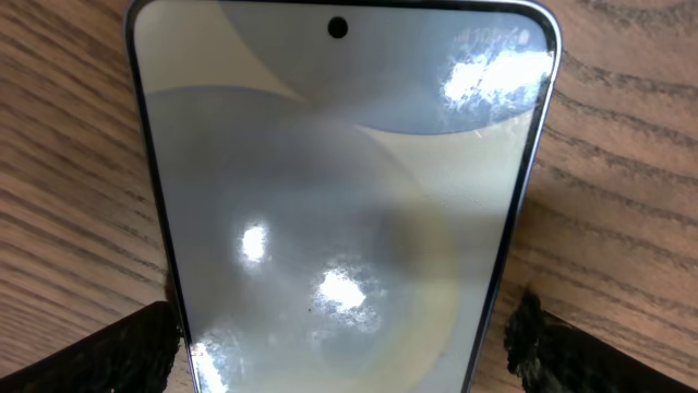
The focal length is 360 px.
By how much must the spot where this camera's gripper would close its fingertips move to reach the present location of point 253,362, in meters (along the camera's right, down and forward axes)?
(-0.025, 0.011, 0.000)

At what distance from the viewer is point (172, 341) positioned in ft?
0.31

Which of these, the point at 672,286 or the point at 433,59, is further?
the point at 672,286

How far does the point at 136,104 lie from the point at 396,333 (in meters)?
0.08

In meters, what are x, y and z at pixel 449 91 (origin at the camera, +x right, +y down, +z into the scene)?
(0.019, -0.020, 0.067)

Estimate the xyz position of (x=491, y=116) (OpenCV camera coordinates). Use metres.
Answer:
(0.028, -0.016, 0.069)

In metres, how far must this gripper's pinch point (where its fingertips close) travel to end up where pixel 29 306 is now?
0.09

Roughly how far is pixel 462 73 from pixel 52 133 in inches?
3.50

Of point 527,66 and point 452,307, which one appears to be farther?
point 452,307

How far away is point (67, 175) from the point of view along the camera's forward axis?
0.08 metres

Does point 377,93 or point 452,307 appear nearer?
point 377,93

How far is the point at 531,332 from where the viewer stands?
90mm

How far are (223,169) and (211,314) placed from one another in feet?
0.13

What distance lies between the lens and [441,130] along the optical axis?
2.77 inches

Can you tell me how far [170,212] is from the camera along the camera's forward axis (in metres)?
0.08

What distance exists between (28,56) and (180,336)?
75 millimetres

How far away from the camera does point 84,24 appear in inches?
2.71

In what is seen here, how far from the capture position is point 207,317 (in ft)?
0.30

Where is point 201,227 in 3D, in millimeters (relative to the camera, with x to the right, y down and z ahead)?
(-34, 7, 80)

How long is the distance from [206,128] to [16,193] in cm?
5.5

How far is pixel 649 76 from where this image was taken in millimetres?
69

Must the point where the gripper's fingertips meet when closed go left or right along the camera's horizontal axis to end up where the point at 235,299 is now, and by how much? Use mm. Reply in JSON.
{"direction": "left", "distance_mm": 28}

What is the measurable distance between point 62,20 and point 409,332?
0.10m

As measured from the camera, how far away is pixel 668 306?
0.299 ft
